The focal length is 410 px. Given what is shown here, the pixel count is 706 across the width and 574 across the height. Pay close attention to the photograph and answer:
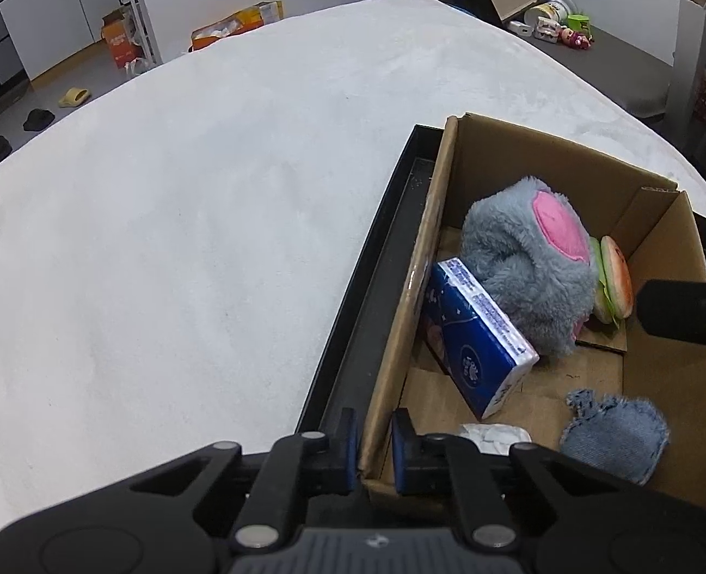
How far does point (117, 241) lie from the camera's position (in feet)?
1.033

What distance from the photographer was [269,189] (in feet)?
1.085

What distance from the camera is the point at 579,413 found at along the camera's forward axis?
19.2cm

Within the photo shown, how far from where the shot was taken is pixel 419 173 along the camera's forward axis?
0.324 meters

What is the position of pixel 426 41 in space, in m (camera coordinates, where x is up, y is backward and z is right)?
(0.349, -0.491, 0.098)

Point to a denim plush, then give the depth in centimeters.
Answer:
[615, 437], 16.1 centimeters

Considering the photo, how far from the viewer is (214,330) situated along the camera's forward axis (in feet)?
0.850

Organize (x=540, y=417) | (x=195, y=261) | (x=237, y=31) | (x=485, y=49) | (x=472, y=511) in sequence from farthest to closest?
(x=237, y=31), (x=485, y=49), (x=195, y=261), (x=540, y=417), (x=472, y=511)

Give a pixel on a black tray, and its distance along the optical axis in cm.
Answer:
[364, 294], 26.3 cm

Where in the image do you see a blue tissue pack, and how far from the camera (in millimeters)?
(477, 339), 183 millimeters

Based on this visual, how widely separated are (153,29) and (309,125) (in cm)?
125.3

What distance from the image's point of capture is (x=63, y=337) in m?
0.265

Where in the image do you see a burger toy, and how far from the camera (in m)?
(613, 284), 0.204 m

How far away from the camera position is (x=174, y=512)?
6.1cm

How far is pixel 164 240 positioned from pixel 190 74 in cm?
32.8

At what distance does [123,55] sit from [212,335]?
80.23 inches

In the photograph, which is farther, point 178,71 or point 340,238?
point 178,71

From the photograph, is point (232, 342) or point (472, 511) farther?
point (232, 342)

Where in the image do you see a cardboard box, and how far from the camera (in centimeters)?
[544,153], 20.9 centimeters

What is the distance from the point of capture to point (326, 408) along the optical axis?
0.736 ft

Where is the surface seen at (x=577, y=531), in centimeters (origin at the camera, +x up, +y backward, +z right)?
(-4.1, -5.2, 3.8)

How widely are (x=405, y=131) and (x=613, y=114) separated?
0.886 feet
